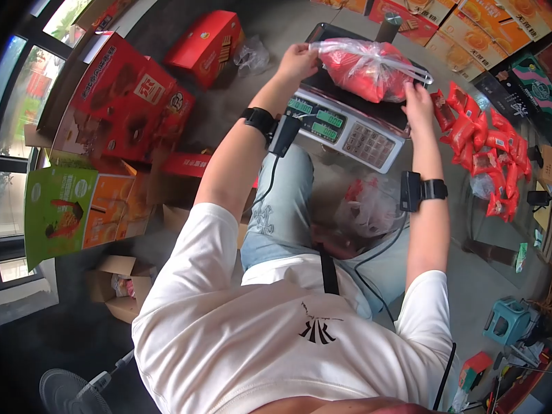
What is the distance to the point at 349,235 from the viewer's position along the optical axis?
0.94m

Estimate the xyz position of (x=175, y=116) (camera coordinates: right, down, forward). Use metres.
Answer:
(-0.523, -0.455, 0.923)

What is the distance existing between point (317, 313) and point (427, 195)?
0.905 ft

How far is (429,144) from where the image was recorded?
294mm

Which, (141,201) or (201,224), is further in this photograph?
(141,201)

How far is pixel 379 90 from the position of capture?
1.141 ft

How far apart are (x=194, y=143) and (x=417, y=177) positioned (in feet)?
3.92

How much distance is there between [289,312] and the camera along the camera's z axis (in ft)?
0.86

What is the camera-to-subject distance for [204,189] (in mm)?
316

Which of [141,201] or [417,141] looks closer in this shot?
[417,141]

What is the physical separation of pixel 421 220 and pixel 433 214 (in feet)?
0.08

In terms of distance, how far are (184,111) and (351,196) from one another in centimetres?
96.9

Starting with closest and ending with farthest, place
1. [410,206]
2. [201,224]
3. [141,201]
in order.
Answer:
[201,224]
[410,206]
[141,201]

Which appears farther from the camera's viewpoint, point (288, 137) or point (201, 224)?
point (288, 137)

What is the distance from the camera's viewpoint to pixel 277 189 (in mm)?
529

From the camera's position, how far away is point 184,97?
957 millimetres

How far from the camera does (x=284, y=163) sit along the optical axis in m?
0.53

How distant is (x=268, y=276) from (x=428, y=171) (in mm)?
402

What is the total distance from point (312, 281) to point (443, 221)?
29.6 cm

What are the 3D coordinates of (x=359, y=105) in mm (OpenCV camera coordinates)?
(194, -240, 431)

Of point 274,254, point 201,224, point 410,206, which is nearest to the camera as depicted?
point 201,224

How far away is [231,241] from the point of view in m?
0.29

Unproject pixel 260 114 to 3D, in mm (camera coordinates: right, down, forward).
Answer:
(-27, -151, 325)
